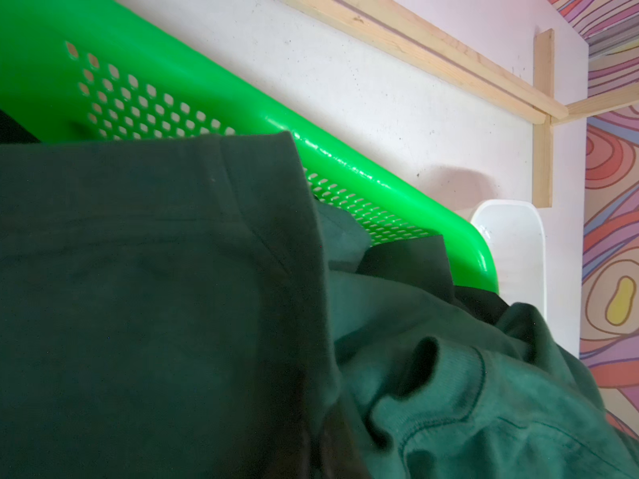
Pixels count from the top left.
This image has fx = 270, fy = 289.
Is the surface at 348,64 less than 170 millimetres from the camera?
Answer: no
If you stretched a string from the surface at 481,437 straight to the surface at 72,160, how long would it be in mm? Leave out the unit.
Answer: 185
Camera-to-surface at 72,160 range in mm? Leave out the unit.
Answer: 80
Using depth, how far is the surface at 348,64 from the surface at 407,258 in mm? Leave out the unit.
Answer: 189
